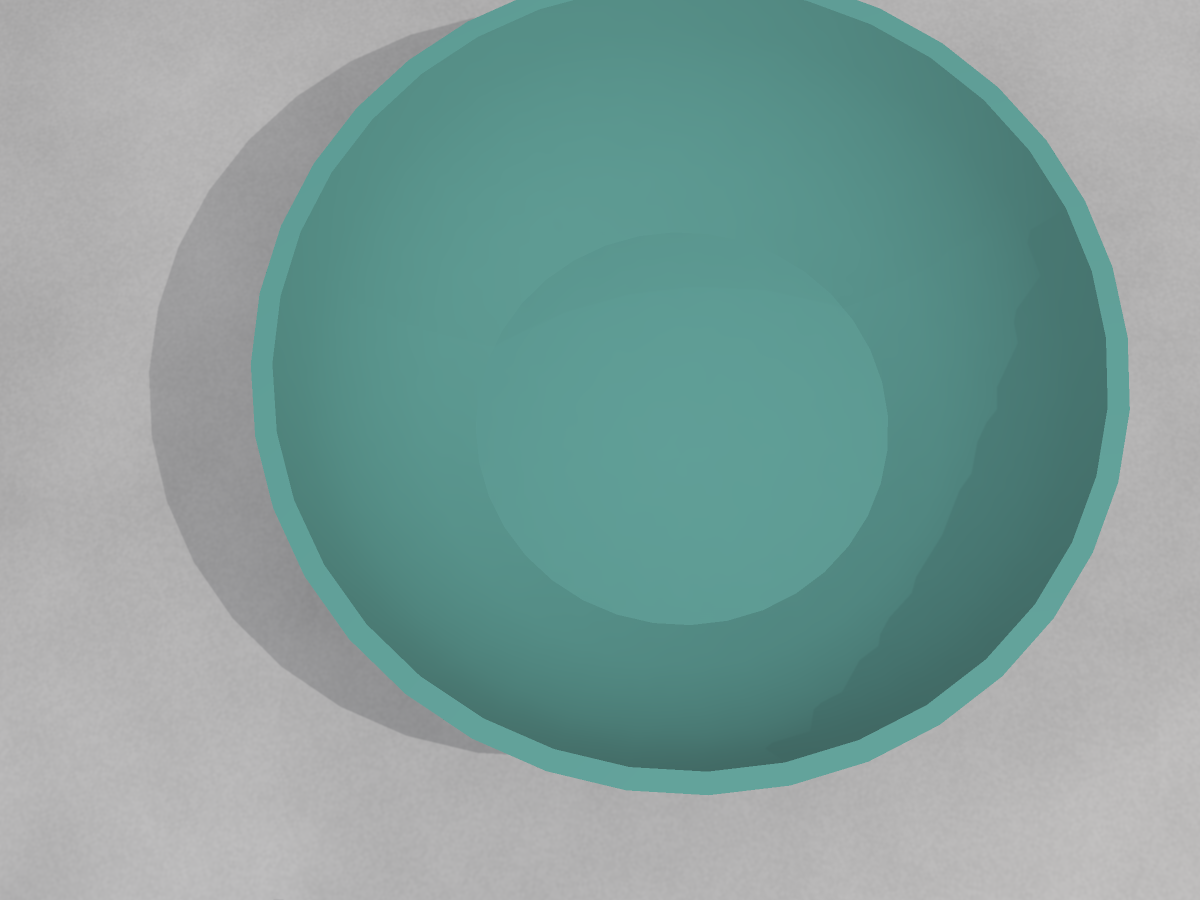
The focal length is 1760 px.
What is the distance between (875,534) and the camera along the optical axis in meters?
0.267

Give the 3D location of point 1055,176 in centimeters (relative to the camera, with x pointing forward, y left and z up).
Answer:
(25.0, -6.5, 3.9)

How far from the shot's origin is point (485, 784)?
262 mm

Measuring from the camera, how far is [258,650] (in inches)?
10.58

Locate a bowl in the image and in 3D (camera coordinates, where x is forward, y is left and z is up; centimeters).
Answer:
(690,386), at (27.6, -1.4, 1.0)

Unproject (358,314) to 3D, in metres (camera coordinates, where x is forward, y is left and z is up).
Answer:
(0.262, 0.036, 0.020)

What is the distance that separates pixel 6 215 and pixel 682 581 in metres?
0.127

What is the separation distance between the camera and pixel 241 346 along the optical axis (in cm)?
28.3

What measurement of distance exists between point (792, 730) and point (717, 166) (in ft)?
0.305

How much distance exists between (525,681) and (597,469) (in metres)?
0.040

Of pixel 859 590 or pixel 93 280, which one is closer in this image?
pixel 859 590

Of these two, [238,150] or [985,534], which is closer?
[985,534]

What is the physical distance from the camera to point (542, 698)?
245 mm

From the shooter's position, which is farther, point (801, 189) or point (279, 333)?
point (801, 189)

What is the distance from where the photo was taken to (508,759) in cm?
26.3

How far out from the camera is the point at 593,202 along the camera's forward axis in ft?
0.921

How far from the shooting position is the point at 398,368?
268 mm

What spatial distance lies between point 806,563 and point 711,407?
0.029 metres
